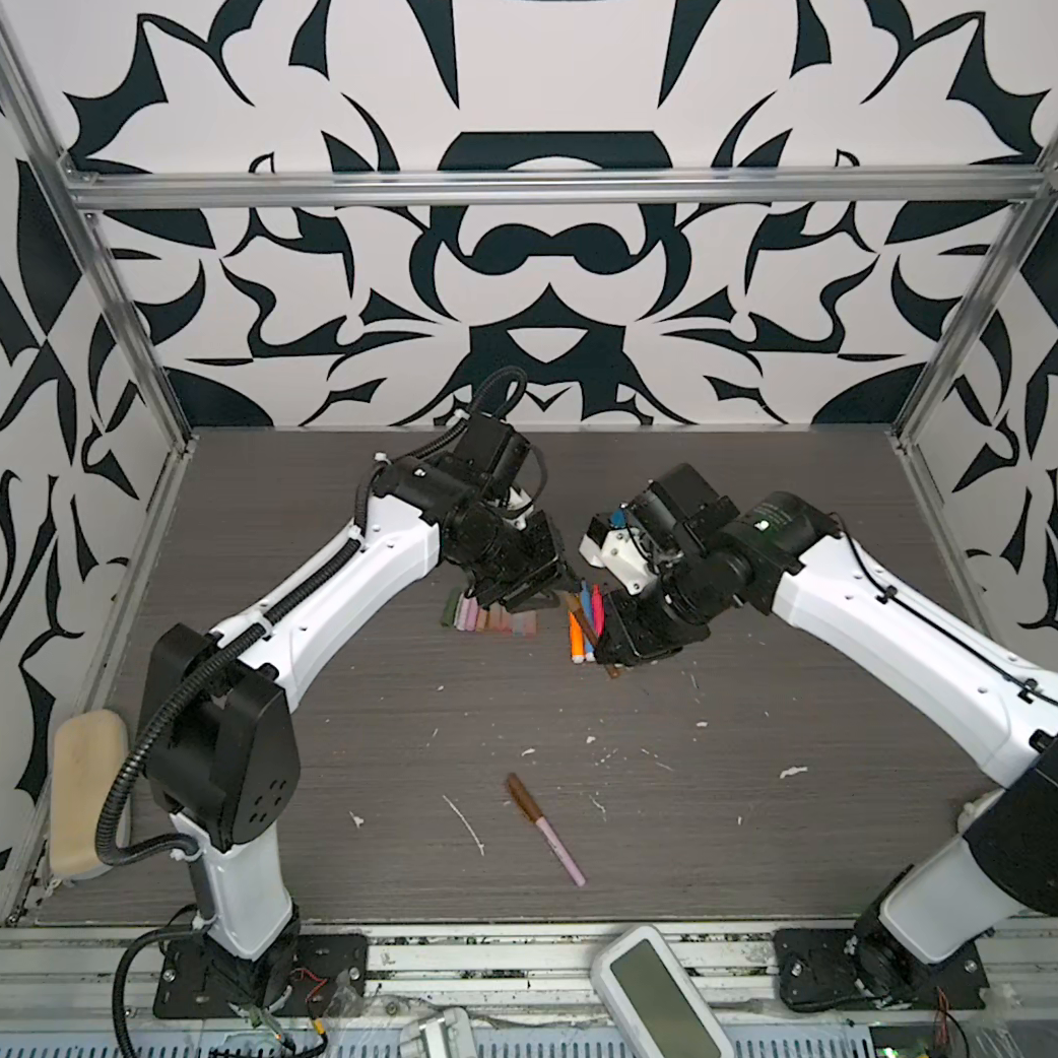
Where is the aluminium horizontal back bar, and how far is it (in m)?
(433, 184), 0.953 m
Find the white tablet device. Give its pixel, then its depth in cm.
(669, 1022), 69.0 cm
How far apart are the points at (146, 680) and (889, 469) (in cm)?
112.1
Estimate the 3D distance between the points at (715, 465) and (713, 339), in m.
0.205
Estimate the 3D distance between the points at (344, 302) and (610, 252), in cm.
37.9
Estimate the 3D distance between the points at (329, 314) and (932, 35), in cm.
80.9
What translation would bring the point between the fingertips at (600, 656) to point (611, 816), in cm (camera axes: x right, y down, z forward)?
2.1, 19.2, 7.5
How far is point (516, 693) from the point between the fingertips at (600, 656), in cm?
21.3
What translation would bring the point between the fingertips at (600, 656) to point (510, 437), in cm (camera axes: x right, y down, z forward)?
-9.1, -21.3, -8.5
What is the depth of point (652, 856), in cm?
82.4
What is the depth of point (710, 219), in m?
1.006
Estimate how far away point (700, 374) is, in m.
1.206
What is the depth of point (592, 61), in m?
0.852
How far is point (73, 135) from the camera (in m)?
0.912
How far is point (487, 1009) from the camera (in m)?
0.740
